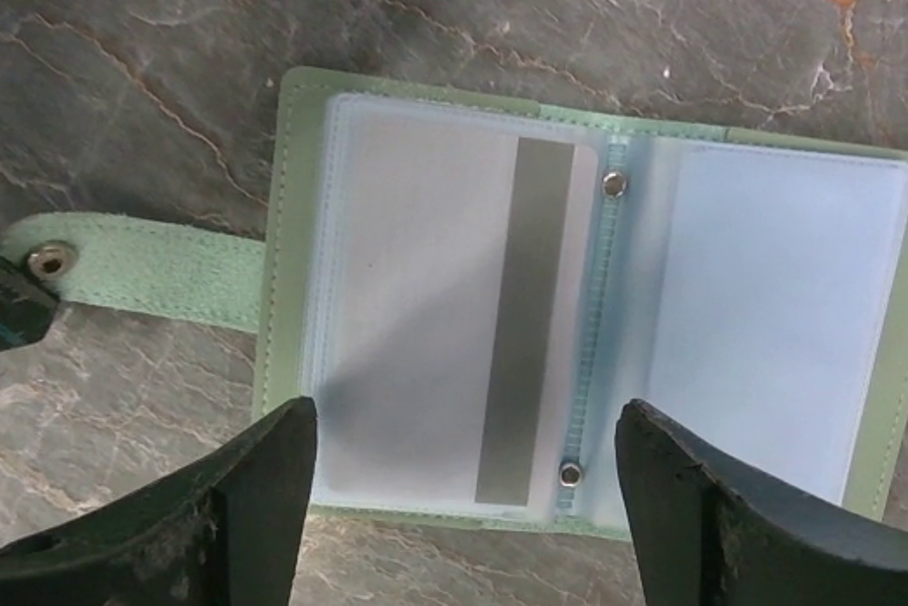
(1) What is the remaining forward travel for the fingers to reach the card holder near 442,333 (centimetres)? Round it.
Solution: about 2 centimetres
